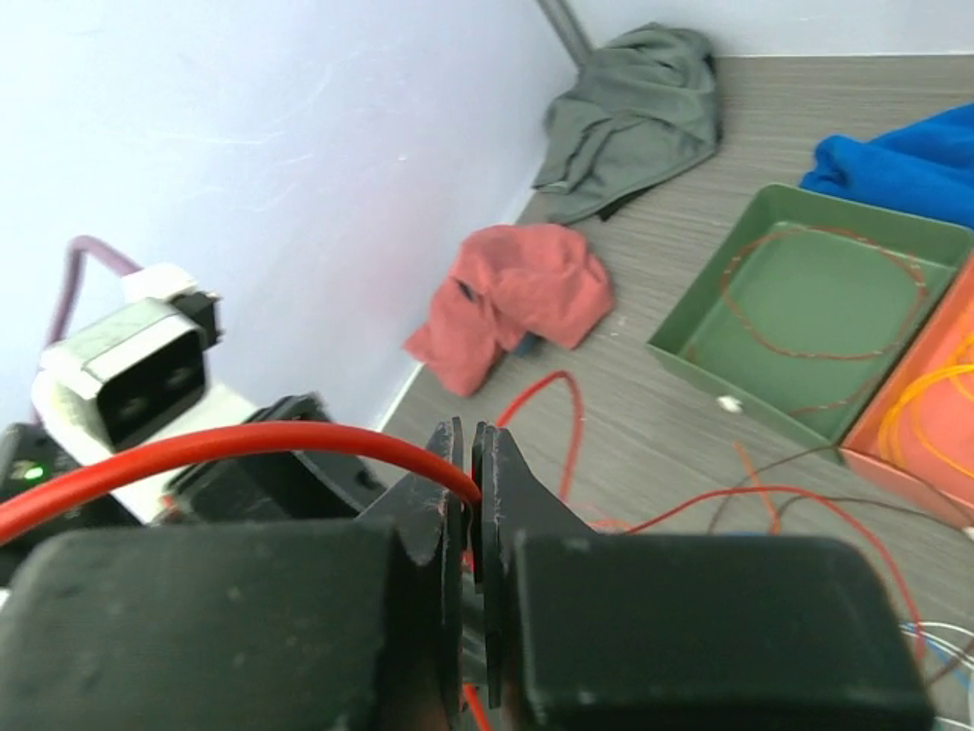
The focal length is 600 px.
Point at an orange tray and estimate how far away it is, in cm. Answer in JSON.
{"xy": [945, 411], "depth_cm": 45.0}
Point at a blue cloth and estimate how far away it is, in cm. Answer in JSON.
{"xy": [915, 168], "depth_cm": 48.6}
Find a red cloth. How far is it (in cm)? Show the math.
Position in the image: (536, 280)
Edges: (472, 235), (520, 341)
Apparent size = sqrt((520 - 472)**2 + (341 - 235)**2) = 116 px
Actual size ~ 13.5 cm
Distance from the camera = focal length * actual size / apparent size = 600 * 13.5 / 116 = 69.8 cm
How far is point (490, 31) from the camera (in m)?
0.777
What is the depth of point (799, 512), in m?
0.482
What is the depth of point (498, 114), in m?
0.833
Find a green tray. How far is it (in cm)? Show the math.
Position in the image: (816, 290)
Edges: (739, 399), (871, 208)
Apparent size = sqrt((871 - 739)**2 + (399 - 208)**2) = 232 px
Actual size ~ 20.2 cm
Distance from the camera = focal length * actual size / apparent size = 600 * 20.2 / 232 = 52.2 cm
